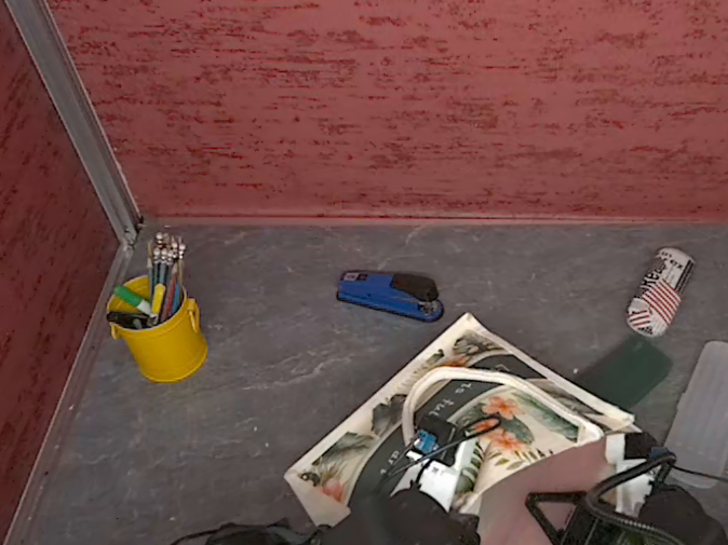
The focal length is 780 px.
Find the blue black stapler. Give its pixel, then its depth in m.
(406, 295), 1.101 m
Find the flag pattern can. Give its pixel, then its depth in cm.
(651, 311), 108.8 cm
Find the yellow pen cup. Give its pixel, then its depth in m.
(151, 311), 0.989 m
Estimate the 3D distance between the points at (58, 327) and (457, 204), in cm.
60.3
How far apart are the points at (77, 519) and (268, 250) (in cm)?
46.0
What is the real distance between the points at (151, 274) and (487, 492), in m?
0.535
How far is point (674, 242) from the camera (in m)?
1.217
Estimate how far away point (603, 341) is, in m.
1.098
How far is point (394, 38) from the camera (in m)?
1.004
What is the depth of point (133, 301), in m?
0.998
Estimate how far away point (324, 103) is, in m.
1.084
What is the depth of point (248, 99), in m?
1.091
